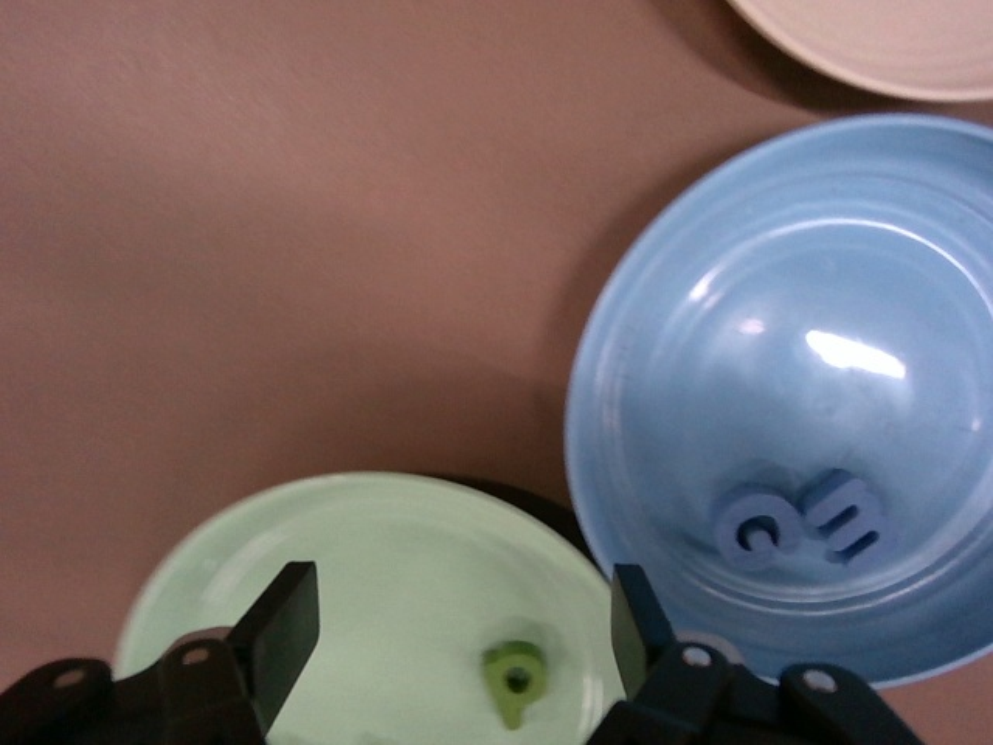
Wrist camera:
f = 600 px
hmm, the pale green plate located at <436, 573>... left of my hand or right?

left

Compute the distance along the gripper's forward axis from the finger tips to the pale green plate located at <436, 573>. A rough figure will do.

3 in

